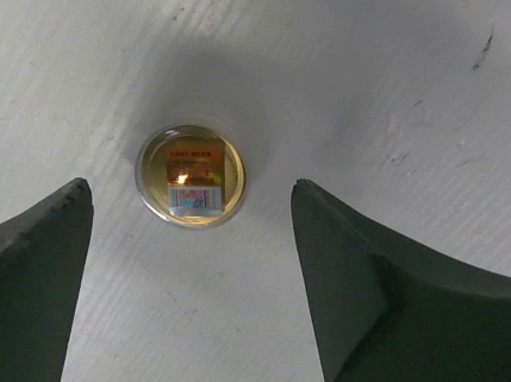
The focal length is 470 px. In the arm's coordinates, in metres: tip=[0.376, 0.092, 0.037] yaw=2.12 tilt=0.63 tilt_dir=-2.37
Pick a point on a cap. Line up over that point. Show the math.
Cap: pixel (191, 174)
Where the gripper would land: (199, 173)
Gap right in the image ≈ -0.003 m
Gap up in the image ≈ -0.001 m
Image right, in the arm's axes = (cos(yaw), sin(yaw)) = (cos(2.12), sin(2.12)) = (-0.522, 0.853)
Image up, in the arm's axes = (-sin(yaw), cos(yaw)) = (-0.853, -0.522)
Move = gap right × image right + gap up × image up = -0.003 × (-0.522, 0.853) + (-0.001) × (-0.853, -0.522) = (0.002, -0.002) m
Goal = tip + move = (0.376, 0.092) + (0.002, -0.002) = (0.378, 0.090) m
Distance to move = √(0.002² + (-0.002)²) = 0.003 m
Lined up already (within 0.02 m)? 0.003 < 0.02, so yes
